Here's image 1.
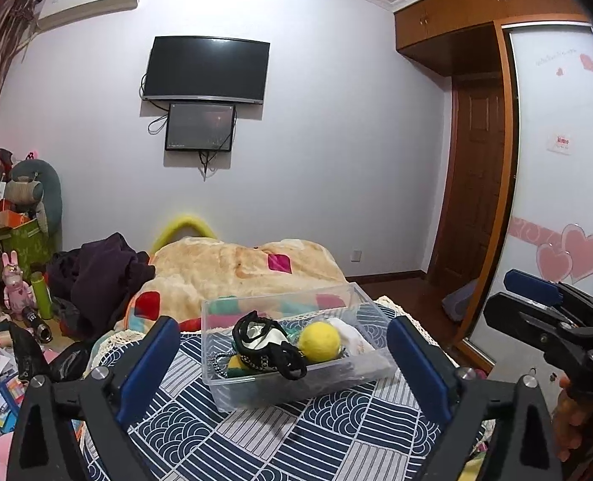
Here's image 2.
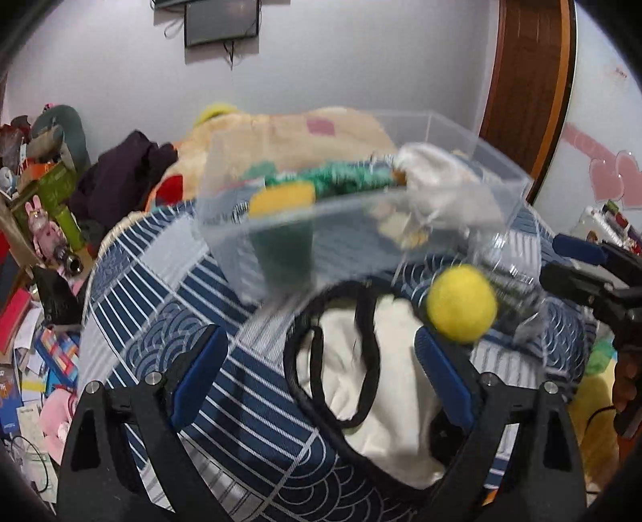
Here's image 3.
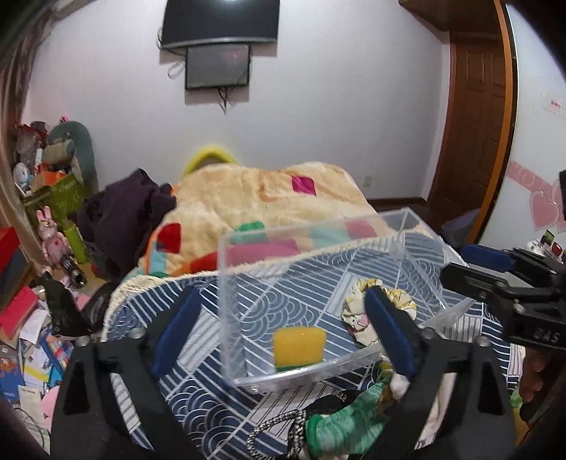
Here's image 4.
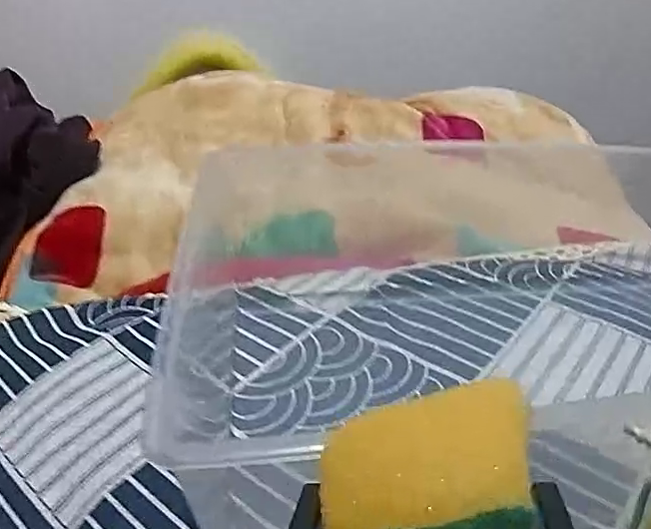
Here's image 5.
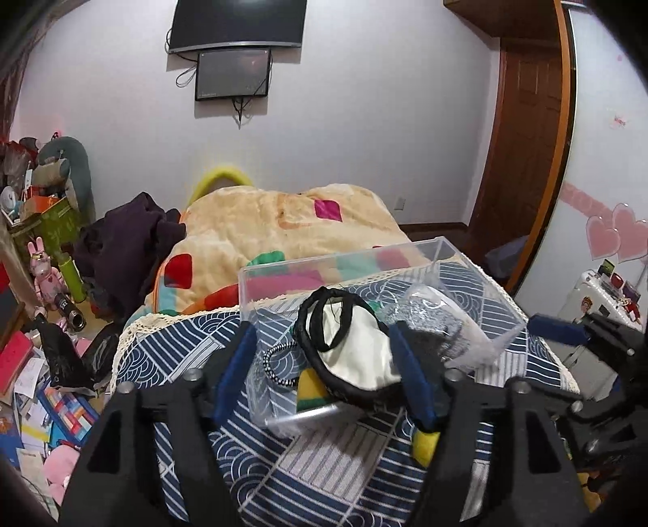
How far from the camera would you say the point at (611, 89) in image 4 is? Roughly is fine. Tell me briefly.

Roughly 5ft.

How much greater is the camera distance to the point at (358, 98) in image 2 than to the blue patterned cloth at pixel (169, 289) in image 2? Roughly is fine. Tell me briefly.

The point at (358, 98) in image 2 is farther by 4ft.

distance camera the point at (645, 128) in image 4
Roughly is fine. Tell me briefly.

5ft, roughly.

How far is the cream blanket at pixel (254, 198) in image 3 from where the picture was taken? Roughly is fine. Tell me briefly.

Its depth is about 2ft.

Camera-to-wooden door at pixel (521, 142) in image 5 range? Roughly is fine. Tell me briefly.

It's 4ft away.

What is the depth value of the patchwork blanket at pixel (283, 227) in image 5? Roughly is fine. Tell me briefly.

2ft or so.

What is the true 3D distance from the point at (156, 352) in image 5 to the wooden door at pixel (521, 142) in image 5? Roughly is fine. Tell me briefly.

My estimate is 8ft.

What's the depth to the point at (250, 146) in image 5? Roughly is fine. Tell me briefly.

4ft or so.

